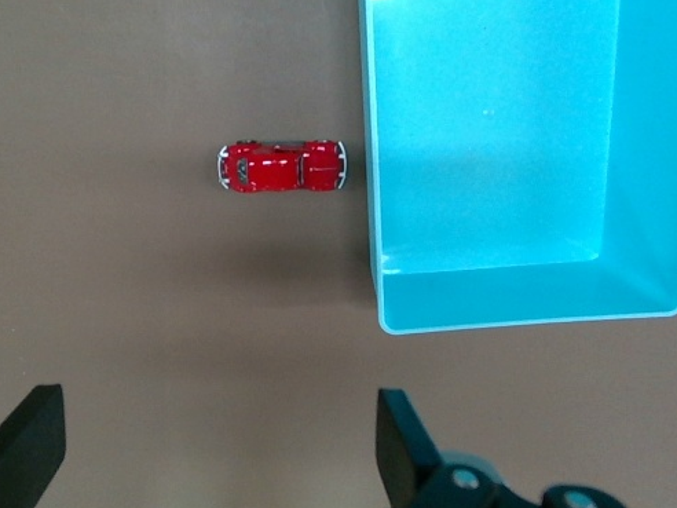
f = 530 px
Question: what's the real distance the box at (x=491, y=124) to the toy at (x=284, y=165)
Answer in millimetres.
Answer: 195 millimetres

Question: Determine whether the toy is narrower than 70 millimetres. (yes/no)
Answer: yes

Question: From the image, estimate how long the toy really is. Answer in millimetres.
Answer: 115 millimetres

